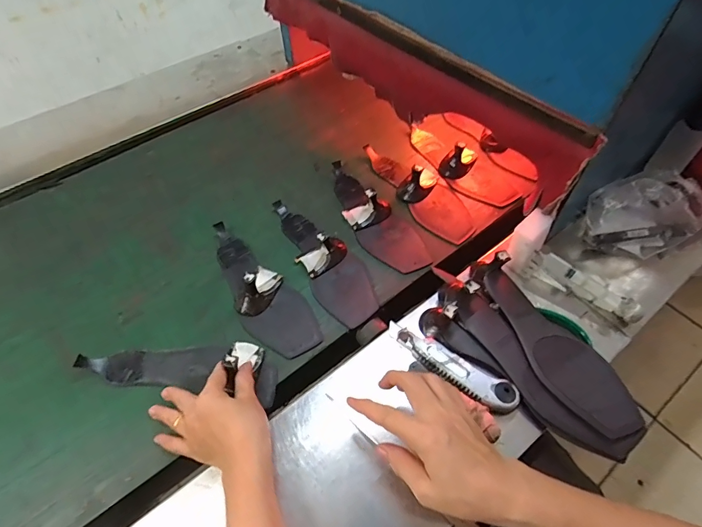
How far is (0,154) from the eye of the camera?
75.7cm

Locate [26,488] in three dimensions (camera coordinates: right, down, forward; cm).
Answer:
(-35.2, 24.4, 43.9)

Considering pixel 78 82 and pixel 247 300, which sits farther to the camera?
pixel 78 82

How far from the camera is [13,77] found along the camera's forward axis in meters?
1.37

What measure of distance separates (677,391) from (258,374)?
1.39 meters

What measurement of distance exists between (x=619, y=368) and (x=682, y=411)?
19.5cm

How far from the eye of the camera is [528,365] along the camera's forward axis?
46.0 centimetres

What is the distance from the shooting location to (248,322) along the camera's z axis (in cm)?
54.4

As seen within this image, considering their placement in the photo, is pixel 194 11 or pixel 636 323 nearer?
pixel 636 323

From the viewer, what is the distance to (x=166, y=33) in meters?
1.60

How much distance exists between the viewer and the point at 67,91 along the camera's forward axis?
1.47 meters

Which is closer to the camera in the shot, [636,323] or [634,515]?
[634,515]

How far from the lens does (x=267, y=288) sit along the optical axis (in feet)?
1.85

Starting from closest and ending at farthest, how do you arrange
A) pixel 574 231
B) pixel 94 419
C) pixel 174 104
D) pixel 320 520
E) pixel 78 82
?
1. pixel 320 520
2. pixel 94 419
3. pixel 574 231
4. pixel 174 104
5. pixel 78 82

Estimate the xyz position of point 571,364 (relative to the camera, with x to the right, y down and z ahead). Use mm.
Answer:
(248, 113, 455)

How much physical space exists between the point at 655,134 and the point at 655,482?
3.422 feet

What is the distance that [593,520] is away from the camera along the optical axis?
0.33 m

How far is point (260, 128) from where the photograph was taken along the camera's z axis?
75.3cm

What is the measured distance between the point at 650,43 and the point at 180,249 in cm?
60.9

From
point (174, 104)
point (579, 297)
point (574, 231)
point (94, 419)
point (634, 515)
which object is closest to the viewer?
point (634, 515)

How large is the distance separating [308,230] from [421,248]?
0.18m

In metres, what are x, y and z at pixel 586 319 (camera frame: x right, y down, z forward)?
(0.301, 0.072, 0.519)

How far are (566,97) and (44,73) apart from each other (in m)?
1.68
